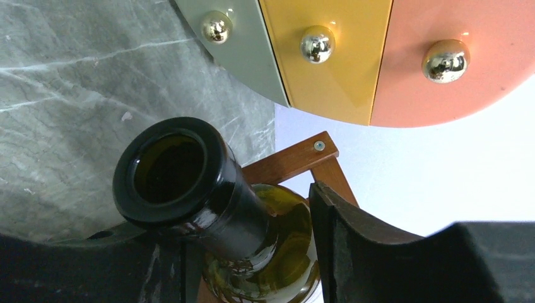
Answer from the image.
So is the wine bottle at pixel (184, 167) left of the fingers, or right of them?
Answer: Left
